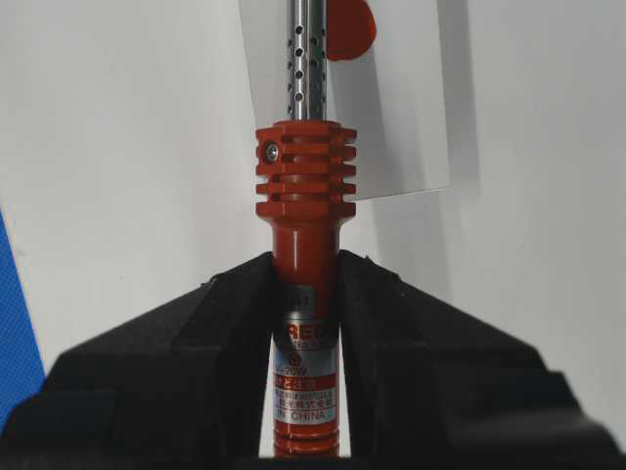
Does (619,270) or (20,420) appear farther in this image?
(619,270)

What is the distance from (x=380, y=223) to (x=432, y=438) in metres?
0.14

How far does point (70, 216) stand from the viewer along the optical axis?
0.659 feet

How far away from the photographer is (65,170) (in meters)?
0.20

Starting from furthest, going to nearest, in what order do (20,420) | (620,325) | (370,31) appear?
(620,325) → (370,31) → (20,420)

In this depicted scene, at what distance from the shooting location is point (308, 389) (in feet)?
0.48

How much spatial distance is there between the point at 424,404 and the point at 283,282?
0.08 m

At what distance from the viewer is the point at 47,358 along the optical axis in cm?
21.2

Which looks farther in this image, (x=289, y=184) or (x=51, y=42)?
(x=51, y=42)

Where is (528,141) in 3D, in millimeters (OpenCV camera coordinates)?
(71, -33, 204)

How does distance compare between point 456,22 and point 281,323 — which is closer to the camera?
point 281,323

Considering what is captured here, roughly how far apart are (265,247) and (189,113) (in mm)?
49

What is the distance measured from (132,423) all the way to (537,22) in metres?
0.18

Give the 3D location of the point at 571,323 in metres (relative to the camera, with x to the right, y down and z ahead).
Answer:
(0.091, 0.028, 0.221)

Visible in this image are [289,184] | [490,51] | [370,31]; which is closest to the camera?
[289,184]

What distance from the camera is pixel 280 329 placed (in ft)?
0.49

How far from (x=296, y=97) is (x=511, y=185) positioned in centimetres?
8.9

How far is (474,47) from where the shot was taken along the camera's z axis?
19.6cm

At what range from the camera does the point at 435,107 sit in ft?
0.59

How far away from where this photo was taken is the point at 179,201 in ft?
0.66

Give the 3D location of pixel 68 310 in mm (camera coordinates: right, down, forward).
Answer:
(-79, 22, 208)

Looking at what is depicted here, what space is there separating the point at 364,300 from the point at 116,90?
0.396 feet

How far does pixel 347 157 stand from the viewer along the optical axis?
154 mm
